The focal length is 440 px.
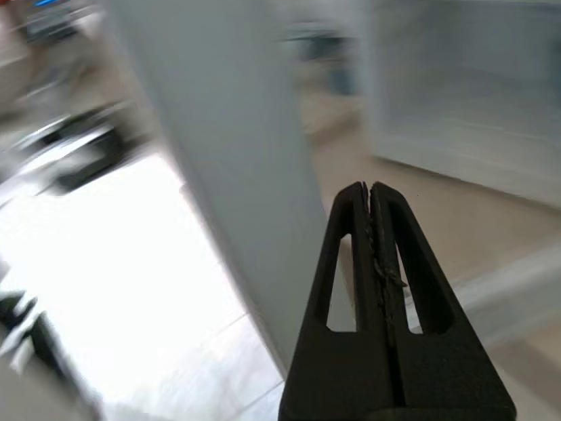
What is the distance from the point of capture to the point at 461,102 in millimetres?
638

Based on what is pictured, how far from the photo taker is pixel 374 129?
608 millimetres

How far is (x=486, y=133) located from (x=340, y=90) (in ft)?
1.160

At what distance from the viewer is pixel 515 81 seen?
612mm

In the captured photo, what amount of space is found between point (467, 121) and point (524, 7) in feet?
0.522

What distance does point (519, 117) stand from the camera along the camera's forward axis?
566 millimetres

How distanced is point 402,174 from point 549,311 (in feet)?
0.955

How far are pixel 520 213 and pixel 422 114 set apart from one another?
221mm

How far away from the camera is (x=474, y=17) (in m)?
0.603

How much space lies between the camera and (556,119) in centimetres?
53.0

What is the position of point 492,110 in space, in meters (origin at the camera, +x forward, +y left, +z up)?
(0.600, -0.303, 0.143)

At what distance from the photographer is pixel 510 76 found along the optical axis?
24.19 inches

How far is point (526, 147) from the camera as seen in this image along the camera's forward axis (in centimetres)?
51.2

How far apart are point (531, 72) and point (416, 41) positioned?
0.560 feet

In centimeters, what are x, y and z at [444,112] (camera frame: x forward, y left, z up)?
(63.5, -24.4, 14.6)

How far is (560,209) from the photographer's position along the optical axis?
18.09 inches

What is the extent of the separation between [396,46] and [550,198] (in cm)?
28.1

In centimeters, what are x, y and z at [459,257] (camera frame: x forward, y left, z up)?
(48.2, -20.4, -5.4)
